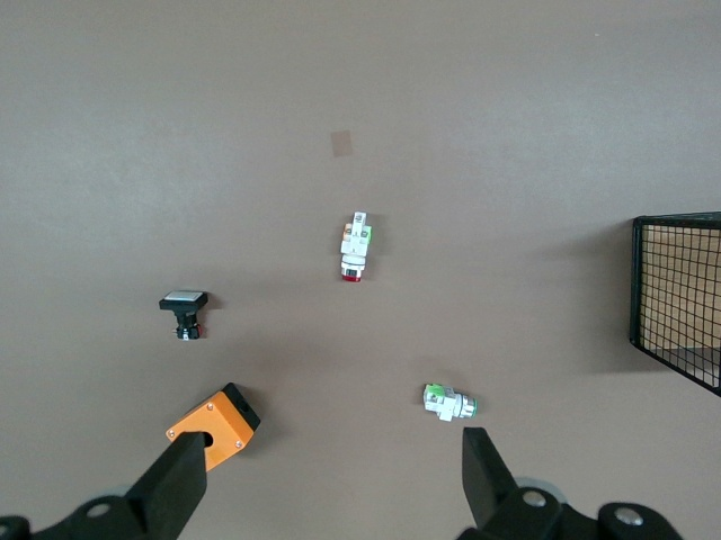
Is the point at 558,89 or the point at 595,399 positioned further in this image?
the point at 595,399

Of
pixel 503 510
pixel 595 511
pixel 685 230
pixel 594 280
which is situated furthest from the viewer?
pixel 595 511

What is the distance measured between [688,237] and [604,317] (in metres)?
0.141

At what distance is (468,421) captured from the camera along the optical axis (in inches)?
22.48

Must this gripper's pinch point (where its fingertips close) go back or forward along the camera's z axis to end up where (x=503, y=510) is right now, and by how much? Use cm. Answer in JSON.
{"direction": "back", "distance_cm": 6.1}

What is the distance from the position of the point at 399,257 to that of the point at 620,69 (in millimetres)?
328

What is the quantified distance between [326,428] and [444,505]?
19.4cm

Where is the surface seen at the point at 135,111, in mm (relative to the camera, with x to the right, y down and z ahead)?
(-286, -204, 541)

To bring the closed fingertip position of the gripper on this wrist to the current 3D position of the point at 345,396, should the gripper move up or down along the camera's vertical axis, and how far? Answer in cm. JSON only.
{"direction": "down", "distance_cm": 10.0}

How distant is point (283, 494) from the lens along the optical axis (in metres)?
0.611

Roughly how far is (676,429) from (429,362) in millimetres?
323

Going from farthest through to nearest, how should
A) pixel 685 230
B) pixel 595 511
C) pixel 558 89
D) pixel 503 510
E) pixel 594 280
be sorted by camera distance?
pixel 595 511, pixel 594 280, pixel 558 89, pixel 685 230, pixel 503 510

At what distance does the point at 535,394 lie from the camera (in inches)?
21.94

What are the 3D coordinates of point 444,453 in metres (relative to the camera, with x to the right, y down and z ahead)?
(0.107, 0.239, 0.581)

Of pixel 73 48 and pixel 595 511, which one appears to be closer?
pixel 73 48

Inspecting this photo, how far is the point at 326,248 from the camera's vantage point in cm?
55.0

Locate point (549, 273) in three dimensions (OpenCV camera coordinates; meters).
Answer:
(0.226, -0.001, 0.532)

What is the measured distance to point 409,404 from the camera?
0.574m

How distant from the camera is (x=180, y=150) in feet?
1.787

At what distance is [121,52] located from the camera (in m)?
0.531

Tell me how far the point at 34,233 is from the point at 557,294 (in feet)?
2.245

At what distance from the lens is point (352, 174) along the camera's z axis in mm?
532

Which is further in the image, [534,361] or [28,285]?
[28,285]

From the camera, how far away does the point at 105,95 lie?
54.1cm

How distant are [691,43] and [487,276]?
33.6 centimetres

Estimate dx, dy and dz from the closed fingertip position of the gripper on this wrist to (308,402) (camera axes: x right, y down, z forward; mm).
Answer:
(-65, 109, 421)

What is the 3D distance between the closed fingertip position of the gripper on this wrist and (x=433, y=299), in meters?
0.398
